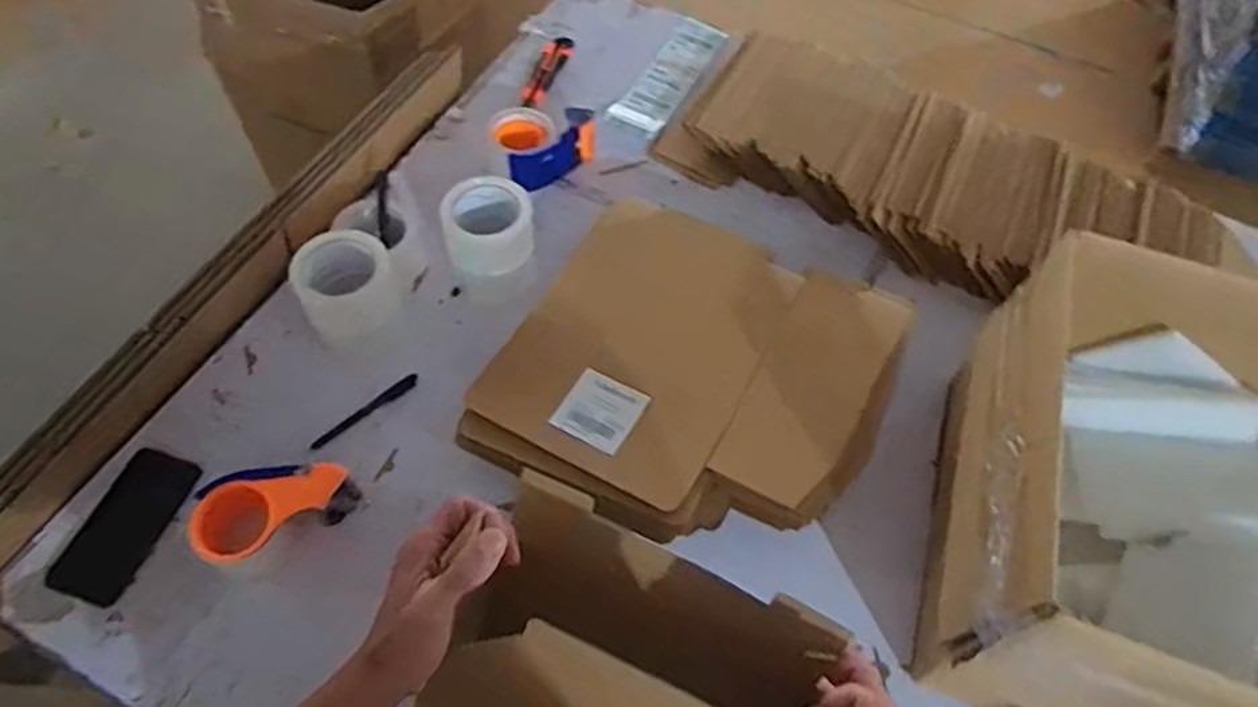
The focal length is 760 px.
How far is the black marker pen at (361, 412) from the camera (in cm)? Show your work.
Edges: (310, 449), (418, 376)
True size parallel to the image plane ≈ 15.1 cm
Size in the image = sqrt((418 - 310)^2 + (449 - 376)^2) = 130 px
Distance = focal length * true size / size in the image = 760 * 15.1 / 130 = 88.3 cm
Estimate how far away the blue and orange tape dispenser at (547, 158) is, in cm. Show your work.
Edges: (509, 177), (592, 113)
True size parallel to the image plane ≈ 14.8 cm
Size in the image = sqrt((592 - 509)^2 + (177 - 113)^2) = 105 px
Distance = focal length * true size / size in the image = 760 * 14.8 / 105 = 107.1 cm
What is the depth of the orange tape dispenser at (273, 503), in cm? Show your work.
Edges: (188, 541), (349, 474)
True size parallel to the image plane ≈ 17.8 cm
Size in the image = sqrt((349 - 188)^2 + (541 - 474)^2) = 174 px
Distance = focal length * true size / size in the image = 760 * 17.8 / 174 = 77.7 cm
